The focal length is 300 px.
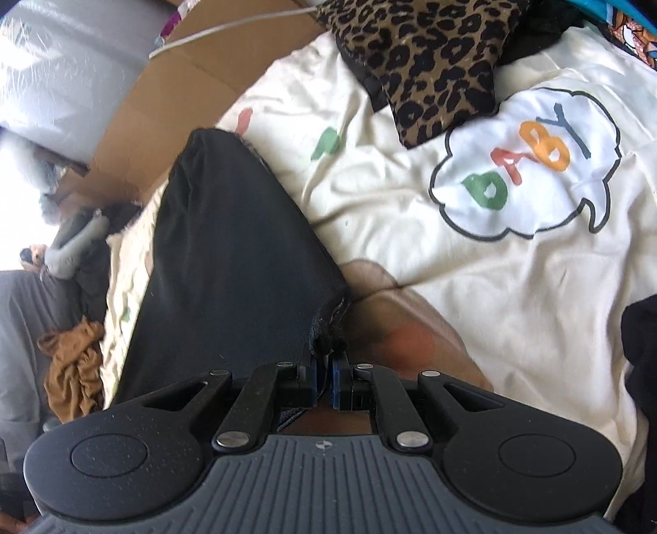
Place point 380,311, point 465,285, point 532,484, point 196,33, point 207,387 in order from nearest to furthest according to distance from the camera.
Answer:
point 532,484
point 207,387
point 465,285
point 380,311
point 196,33

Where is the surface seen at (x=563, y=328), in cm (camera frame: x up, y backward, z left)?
(-2.9, -13.8, -13.8)

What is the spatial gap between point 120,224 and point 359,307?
0.843 metres

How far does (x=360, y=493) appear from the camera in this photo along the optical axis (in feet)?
0.138

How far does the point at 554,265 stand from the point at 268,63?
56.8cm

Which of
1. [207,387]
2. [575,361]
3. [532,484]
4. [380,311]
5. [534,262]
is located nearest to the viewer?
[532,484]

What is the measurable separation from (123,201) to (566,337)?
43.05 inches

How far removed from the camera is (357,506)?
0.127ft

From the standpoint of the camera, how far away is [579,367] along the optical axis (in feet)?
0.414

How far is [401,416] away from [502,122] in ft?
0.746

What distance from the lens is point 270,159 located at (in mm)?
371

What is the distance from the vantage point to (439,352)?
18.3 cm

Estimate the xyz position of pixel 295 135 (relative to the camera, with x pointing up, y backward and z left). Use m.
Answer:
(0.177, -0.347, 0.037)

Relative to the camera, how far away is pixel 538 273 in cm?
15.4

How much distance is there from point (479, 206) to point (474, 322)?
3.17 inches

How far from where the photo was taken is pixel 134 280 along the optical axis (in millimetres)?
584

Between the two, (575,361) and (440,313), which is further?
(440,313)

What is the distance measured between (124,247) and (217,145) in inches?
18.95

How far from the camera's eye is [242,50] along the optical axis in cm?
42.9

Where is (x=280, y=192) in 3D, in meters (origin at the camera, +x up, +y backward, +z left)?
(0.088, -0.297, 0.045)

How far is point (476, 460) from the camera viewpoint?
0.046 m

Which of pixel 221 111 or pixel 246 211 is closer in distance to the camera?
pixel 246 211

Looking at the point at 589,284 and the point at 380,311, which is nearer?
the point at 589,284
